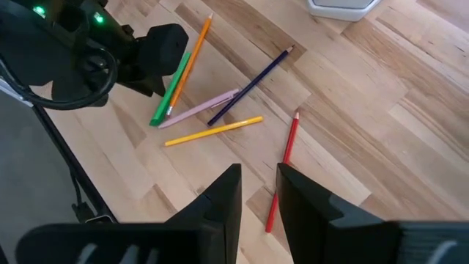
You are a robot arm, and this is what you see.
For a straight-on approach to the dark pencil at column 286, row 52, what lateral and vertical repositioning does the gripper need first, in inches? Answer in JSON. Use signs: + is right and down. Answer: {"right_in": 2.3, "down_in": -1.7}
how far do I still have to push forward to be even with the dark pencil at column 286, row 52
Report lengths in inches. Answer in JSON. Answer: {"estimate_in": 10.7}
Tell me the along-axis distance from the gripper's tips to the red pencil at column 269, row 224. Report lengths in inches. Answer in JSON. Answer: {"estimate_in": 6.3}
